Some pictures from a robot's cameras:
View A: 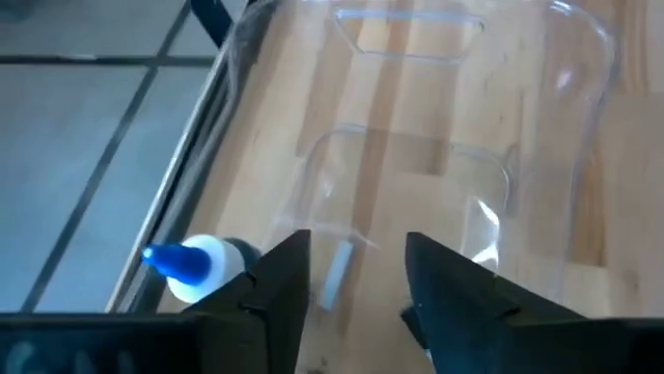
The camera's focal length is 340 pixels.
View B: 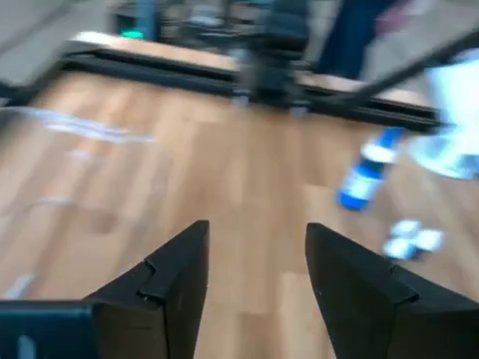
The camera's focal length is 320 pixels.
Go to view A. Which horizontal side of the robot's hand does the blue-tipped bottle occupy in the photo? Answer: left
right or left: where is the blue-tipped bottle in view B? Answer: right
